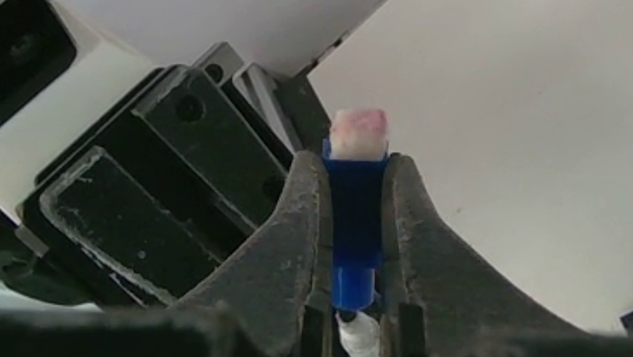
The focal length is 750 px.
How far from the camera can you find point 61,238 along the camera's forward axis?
206 millimetres

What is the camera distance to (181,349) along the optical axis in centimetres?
3.6

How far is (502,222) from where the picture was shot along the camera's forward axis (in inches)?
18.66

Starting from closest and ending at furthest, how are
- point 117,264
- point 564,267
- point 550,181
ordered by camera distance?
point 117,264 → point 564,267 → point 550,181

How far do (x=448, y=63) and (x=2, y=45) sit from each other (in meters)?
0.42

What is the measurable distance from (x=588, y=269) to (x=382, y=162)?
12.90 inches

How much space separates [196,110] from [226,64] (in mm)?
22

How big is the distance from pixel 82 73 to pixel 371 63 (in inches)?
17.28

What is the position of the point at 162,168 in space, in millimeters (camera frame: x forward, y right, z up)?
(201, -40, 3)

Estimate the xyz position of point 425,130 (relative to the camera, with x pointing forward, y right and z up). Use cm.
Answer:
(55.2, 8.1, 3.6)

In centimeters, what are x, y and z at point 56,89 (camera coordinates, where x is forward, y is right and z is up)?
(20.5, -7.0, 2.5)

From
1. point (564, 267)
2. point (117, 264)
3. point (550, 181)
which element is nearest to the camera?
point (117, 264)

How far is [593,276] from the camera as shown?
0.42 m

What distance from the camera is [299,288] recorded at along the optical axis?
8.6 centimetres

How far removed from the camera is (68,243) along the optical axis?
0.21 meters

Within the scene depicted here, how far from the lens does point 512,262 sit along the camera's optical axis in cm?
45.7

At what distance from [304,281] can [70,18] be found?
0.14 m

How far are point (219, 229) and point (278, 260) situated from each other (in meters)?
0.11

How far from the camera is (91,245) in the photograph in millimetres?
195

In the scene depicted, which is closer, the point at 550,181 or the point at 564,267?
the point at 564,267

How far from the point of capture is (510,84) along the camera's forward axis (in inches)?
20.33

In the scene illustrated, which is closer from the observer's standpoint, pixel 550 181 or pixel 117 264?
pixel 117 264
